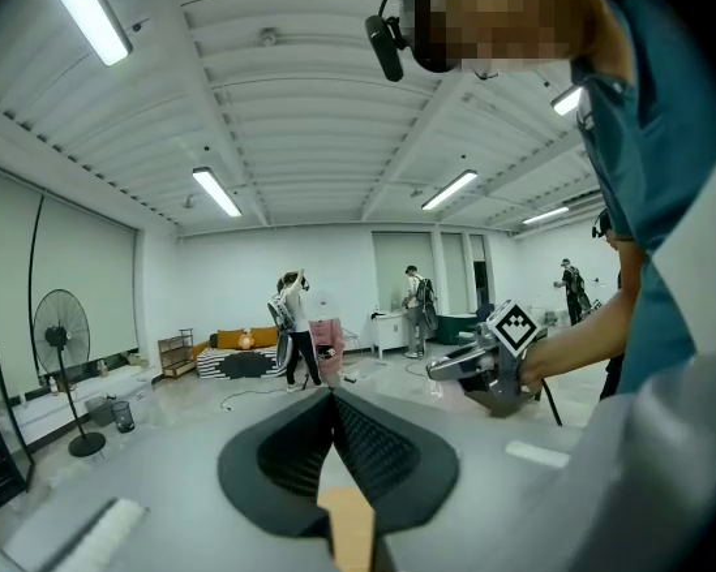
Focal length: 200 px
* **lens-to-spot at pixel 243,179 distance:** 2.01 m
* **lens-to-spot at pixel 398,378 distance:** 2.57 m
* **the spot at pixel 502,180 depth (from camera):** 2.79 m
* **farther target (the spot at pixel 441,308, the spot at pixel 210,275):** the spot at pixel 441,308
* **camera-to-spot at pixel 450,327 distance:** 3.94 m
